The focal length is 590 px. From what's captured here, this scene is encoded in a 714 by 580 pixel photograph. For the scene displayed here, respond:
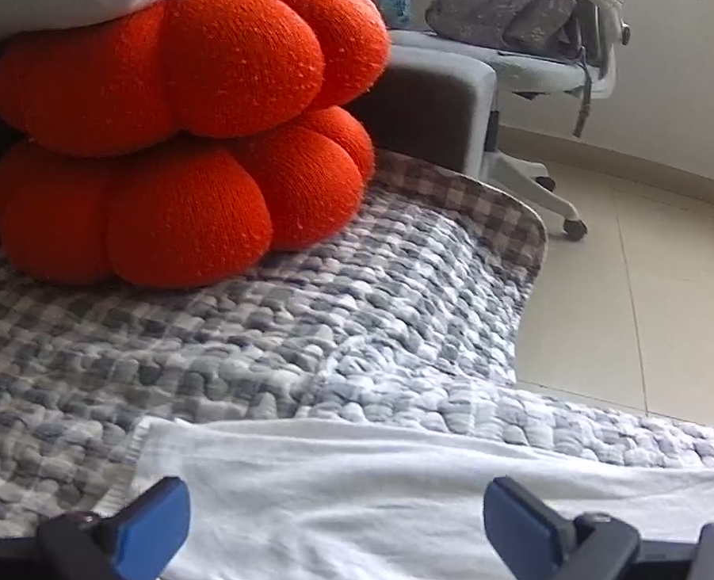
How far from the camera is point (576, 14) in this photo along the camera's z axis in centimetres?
130.4

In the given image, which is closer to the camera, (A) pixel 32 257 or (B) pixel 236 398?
(B) pixel 236 398

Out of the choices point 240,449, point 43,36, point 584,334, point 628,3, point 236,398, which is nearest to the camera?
point 240,449

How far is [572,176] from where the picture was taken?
1.936 metres

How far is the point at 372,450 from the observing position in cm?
28.4

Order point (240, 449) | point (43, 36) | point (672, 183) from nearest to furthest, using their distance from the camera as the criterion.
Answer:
point (240, 449)
point (43, 36)
point (672, 183)

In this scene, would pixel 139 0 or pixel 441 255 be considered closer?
pixel 139 0

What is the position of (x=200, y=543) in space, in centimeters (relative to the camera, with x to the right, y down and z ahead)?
(-6.9, 11.2, 24.0)

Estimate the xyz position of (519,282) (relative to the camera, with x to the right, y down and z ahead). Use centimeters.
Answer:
(17.7, -1.0, 63.1)

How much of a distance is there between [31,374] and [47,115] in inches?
7.72

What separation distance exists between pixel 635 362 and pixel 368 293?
0.832 m

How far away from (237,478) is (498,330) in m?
0.352

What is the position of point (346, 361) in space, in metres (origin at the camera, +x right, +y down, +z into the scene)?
(-0.007, 0.046, 0.378)

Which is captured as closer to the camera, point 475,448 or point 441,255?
point 475,448

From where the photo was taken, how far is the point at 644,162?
1.944 m

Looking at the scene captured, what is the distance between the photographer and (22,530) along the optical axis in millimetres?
258

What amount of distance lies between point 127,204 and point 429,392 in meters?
0.261

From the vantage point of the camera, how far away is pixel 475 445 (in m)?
0.288

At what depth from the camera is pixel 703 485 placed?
275 mm

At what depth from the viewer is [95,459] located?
302 millimetres

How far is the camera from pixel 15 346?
1.263ft

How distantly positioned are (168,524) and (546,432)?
9.82 inches

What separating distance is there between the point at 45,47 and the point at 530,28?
3.916 ft
